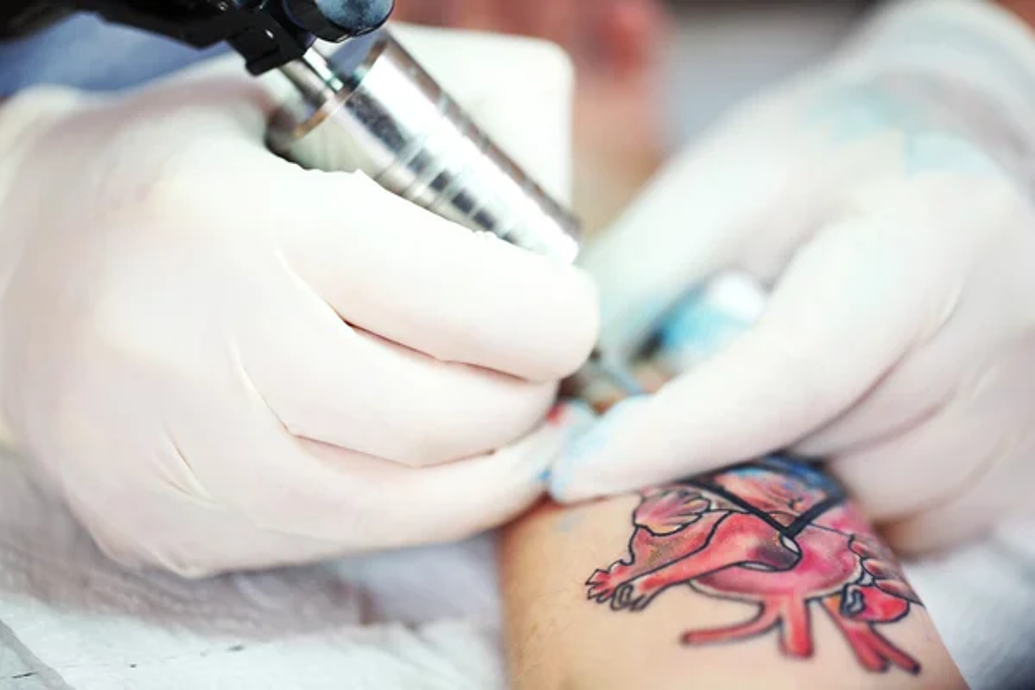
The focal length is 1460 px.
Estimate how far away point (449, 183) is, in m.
0.246
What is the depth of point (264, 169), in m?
0.239
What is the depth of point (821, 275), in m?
0.267
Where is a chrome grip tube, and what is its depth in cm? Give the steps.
Pixel: (414, 144)
Edge pixels: (283, 68), (577, 244)
Size in the image = √((577 - 283)² + (244 - 68)²) = 343 px
Actual size ≈ 5.7 cm
Depth = focal length · actual size / size in the image = 1460 · 5.7 / 343 = 24.3 cm
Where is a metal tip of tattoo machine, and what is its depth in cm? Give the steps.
Pixel: (602, 383)
Edge pixels: (564, 383), (642, 387)
Size in the image = √((642 - 564)² + (387 - 383)²) = 78 px
Actual size ≈ 1.5 cm
Depth = focal length · actual size / size in the image = 1460 · 1.5 / 78 = 28.1 cm
